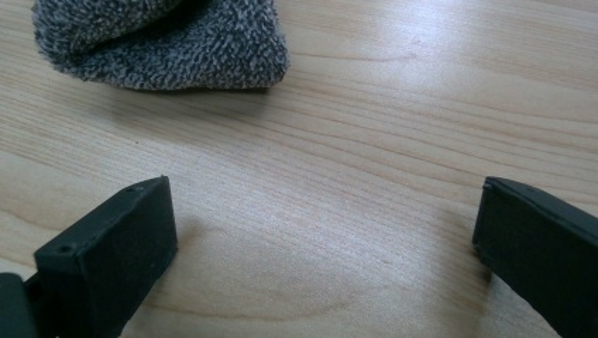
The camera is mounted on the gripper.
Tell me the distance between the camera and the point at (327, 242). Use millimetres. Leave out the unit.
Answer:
97
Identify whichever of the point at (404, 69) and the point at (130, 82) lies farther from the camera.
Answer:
point at (404, 69)
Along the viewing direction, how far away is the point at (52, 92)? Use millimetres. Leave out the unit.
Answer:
124
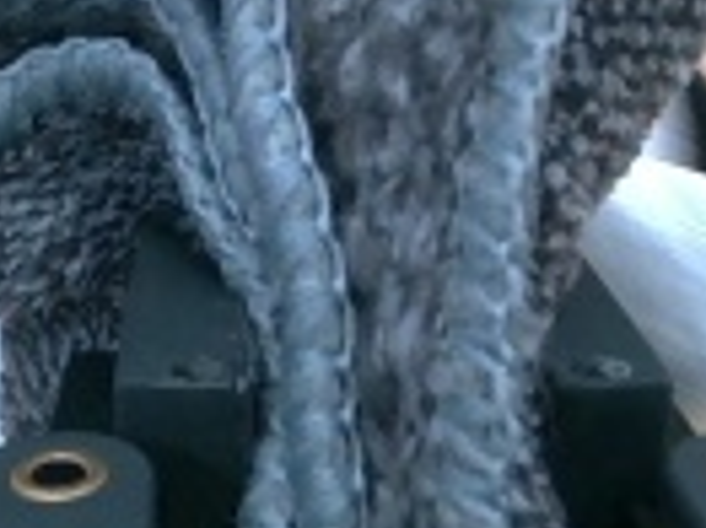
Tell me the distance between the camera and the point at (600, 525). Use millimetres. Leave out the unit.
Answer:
77
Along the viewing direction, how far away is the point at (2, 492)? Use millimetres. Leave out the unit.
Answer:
68
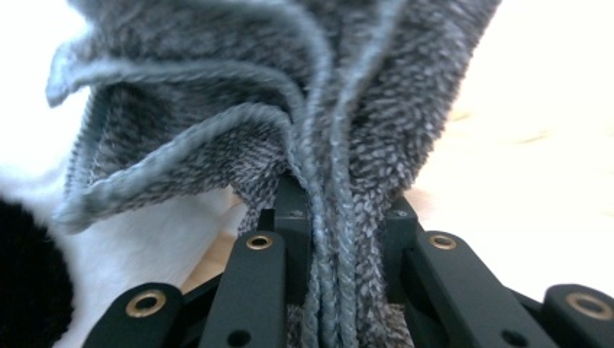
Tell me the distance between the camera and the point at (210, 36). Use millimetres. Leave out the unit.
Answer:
79
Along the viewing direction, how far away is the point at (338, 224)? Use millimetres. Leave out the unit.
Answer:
77
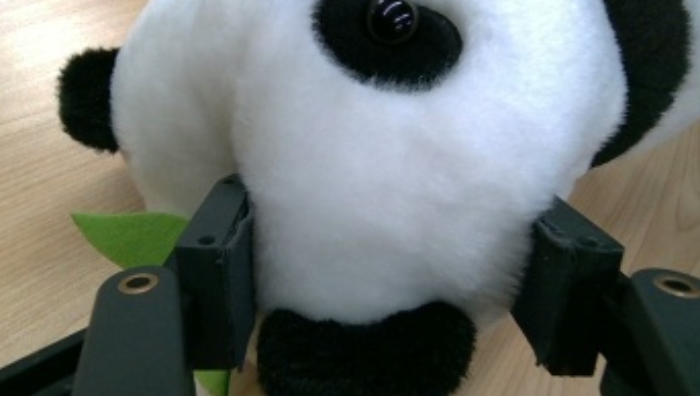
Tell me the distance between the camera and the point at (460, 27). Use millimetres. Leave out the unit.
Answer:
73
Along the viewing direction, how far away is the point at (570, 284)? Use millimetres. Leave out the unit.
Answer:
70
